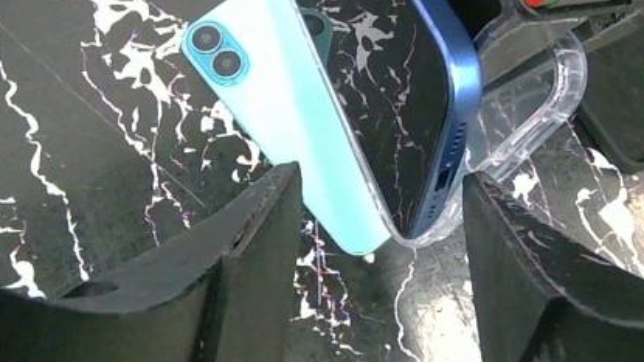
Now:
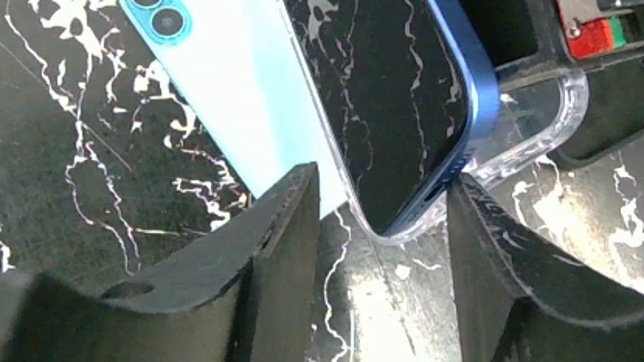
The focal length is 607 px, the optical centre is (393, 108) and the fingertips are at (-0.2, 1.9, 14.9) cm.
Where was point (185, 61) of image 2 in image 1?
[246, 98]
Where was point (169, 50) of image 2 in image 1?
[231, 89]
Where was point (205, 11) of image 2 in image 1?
[261, 49]
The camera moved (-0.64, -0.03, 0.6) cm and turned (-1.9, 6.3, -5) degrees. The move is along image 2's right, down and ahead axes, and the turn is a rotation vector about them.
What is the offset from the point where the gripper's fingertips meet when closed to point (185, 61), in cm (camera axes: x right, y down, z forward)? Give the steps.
Match in image 1: (246, 98)
Lens distortion: small, but there's too little parallax to triangulate reliably
Depth: about 28.2 cm
Right of the camera = (x - centre x) * depth / focal length = (185 - 393) * 28.2 / 607 = -9.7 cm
Down from the camera = (y - centre y) * depth / focal length = (61 - 108) * 28.2 / 607 = -2.2 cm
Offset = (right, down, depth) - fingertips = (-9.7, -2.2, 28.2) - (-0.2, 1.9, 14.9) = (-9.5, -4.1, 13.3) cm
Between the fingers? no
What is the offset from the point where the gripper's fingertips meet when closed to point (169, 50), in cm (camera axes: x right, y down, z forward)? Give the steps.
Match in image 1: (231, 89)
Lens distortion: small
With the camera's turn undone = (231, 89) rotated by (1.9, -6.3, 5) degrees = (160, 50)
Parallax in x = 160 - 169 = -9 px, too small to triangulate
Depth: about 28.1 cm
Right of the camera = (x - centre x) * depth / focal length = (169 - 393) * 28.1 / 607 = -10.4 cm
Down from the camera = (y - centre y) * depth / focal length = (50 - 108) * 28.1 / 607 = -2.7 cm
Offset = (right, down, depth) - fingertips = (-10.4, -2.7, 28.1) - (-0.2, 1.9, 14.9) = (-10.2, -4.6, 13.2) cm
Between the fingers? no
